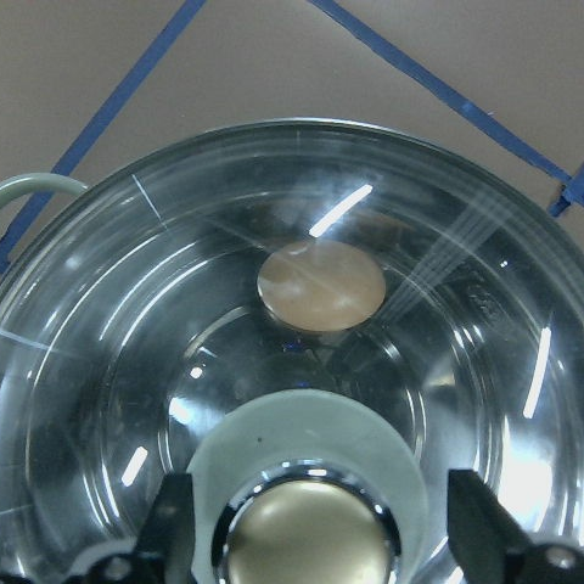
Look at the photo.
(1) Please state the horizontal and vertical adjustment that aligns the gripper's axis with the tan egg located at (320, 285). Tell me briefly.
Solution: That's 0.8 cm right and 5.0 cm up.
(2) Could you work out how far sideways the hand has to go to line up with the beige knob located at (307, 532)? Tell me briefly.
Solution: For the beige knob located at (307, 532): 0.4 cm left.
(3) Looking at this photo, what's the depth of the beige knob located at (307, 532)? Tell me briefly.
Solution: 13.4 cm from the camera.
